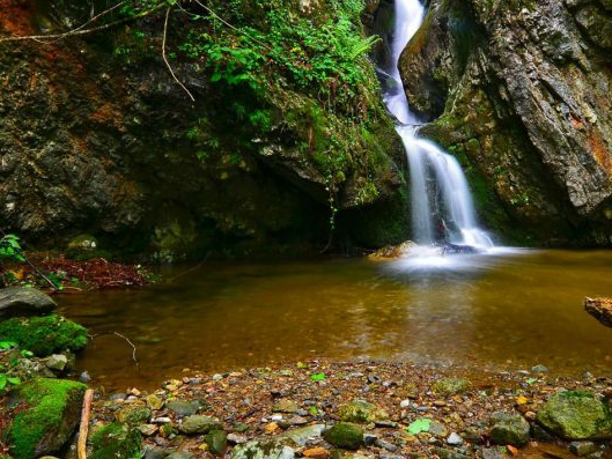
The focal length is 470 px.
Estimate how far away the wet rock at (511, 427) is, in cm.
315.8
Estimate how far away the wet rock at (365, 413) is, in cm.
335.7
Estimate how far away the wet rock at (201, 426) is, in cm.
321.9
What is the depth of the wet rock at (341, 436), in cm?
300.4
